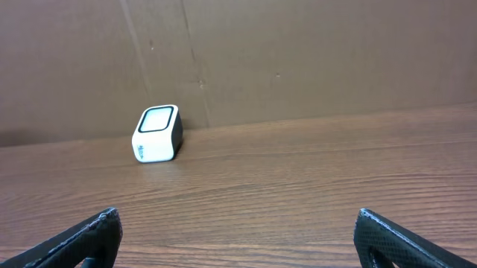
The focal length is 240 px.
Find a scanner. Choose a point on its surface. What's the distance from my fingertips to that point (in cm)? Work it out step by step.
Where the fingertips would meet: pixel (235, 221), depth ≈ 9.5 cm
Scanner: pixel (158, 133), depth ≈ 51.4 cm
Ahead = object depth − fingertip depth = 51.4 − 9.5 = 41.9 cm
Right of the fingertips ≈ -16.5 cm
Down from the fingertips ≈ -3.3 cm
Total distance = √(ahead² + right² + down²) = √(41.9² + (-16.5)² + (-3.3)²) = 45.2 cm
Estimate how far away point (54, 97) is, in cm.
69.6
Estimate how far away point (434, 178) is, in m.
0.358
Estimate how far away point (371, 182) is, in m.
0.369
